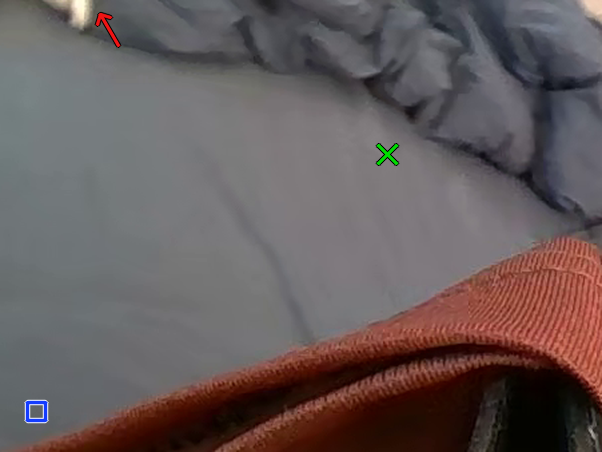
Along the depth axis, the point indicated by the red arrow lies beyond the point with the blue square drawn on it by 28.2 cm.
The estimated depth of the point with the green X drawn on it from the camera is 112.9 cm.
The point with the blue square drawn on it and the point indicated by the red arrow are 44.6 cm apart.
